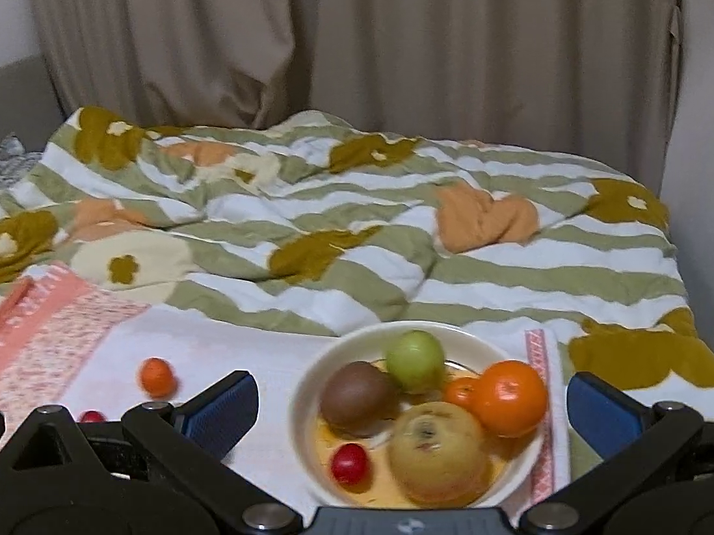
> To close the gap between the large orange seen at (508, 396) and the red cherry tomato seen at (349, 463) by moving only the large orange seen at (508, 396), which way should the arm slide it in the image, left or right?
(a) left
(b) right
a
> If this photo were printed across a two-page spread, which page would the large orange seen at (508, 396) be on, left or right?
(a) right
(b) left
a
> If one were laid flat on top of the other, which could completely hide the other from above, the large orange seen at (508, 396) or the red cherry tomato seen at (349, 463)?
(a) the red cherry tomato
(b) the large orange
b
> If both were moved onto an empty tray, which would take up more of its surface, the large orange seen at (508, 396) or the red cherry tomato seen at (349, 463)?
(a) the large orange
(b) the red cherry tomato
a
